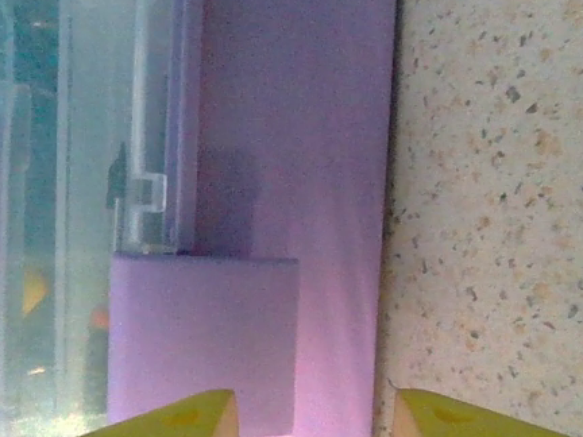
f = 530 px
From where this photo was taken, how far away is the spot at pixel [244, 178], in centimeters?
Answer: 15.2 cm
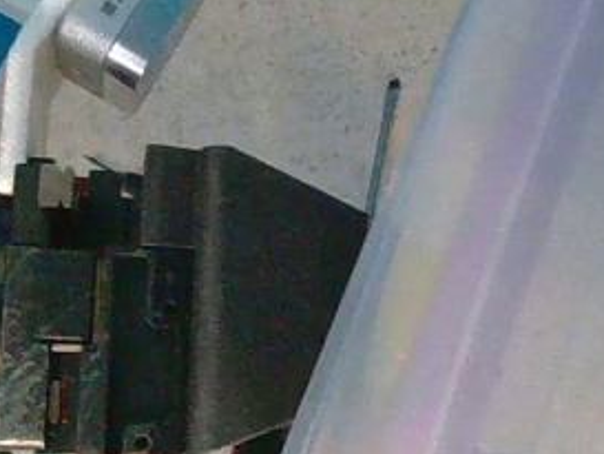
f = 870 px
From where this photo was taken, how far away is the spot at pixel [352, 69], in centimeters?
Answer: 43.0 cm
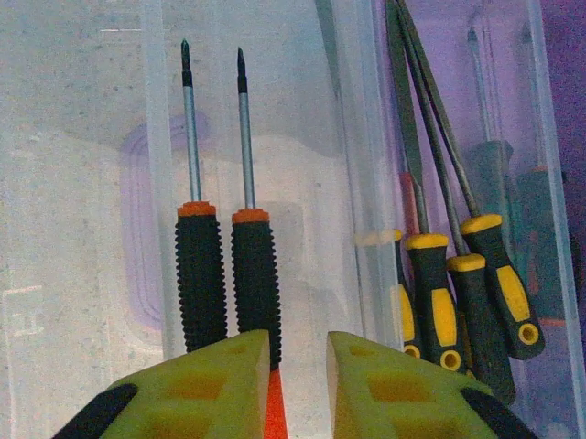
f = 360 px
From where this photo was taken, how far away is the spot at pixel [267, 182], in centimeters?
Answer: 22.4 cm
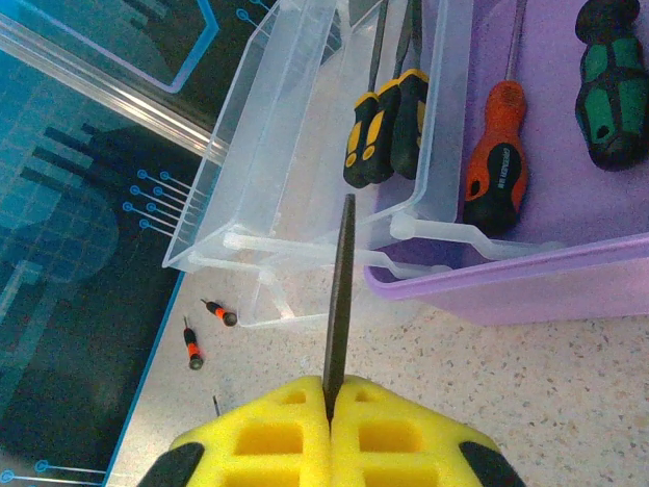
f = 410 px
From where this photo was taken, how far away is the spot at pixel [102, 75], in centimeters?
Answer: 75.3 cm
